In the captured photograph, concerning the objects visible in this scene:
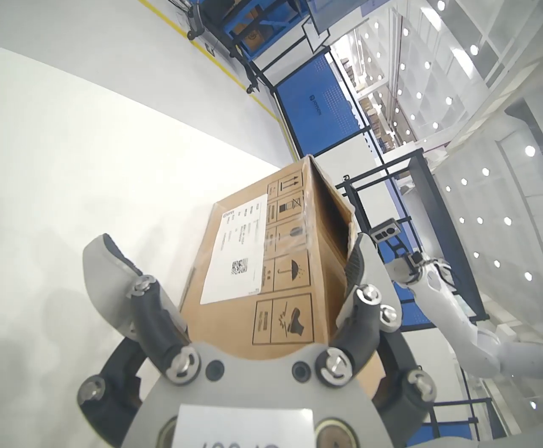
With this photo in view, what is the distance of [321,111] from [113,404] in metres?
3.73

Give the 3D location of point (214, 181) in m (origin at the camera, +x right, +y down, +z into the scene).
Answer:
(-0.075, -0.077, 0.335)

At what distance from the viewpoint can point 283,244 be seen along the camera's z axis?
0.585 feet

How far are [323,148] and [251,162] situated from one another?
311.2 centimetres

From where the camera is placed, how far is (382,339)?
79 mm

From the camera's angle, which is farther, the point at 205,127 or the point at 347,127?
the point at 347,127

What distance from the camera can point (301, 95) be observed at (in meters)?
3.25

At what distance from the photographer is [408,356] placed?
2.85 inches

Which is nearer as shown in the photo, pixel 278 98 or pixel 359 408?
pixel 359 408

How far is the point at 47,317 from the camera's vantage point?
126 mm

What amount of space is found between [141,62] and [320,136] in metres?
2.67

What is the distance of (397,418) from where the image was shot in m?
0.06

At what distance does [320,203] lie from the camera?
19.4cm

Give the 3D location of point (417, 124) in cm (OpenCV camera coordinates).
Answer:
(364.3, -237.1, 446.3)

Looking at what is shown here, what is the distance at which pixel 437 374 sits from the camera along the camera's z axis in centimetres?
244.1

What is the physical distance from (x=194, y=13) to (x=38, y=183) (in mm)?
2524

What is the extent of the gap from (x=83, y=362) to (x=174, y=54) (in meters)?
2.03

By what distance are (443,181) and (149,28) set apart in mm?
6366

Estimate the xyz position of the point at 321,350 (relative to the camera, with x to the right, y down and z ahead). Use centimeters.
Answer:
(1.9, 3.8, 6.1)

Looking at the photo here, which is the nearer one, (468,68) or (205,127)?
(205,127)

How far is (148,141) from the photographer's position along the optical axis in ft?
0.82

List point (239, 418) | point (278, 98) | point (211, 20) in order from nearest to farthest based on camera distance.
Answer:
point (239, 418) < point (211, 20) < point (278, 98)

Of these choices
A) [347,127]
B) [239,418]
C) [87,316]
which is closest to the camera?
[239,418]
